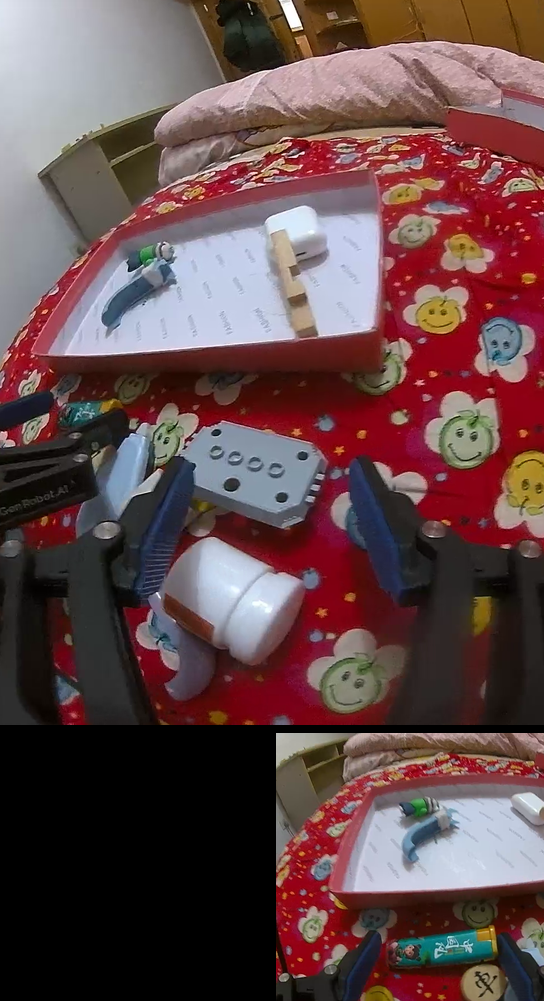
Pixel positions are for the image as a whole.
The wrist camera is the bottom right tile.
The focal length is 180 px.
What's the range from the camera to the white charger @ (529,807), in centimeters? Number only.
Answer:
16.8
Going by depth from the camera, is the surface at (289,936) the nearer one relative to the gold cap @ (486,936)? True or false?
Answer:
False.
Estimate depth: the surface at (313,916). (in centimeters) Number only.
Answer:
16.3
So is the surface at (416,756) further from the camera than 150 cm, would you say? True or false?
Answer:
False.
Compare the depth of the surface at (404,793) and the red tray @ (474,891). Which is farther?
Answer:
surface at (404,793)
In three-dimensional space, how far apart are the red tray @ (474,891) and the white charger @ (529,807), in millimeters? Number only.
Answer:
143
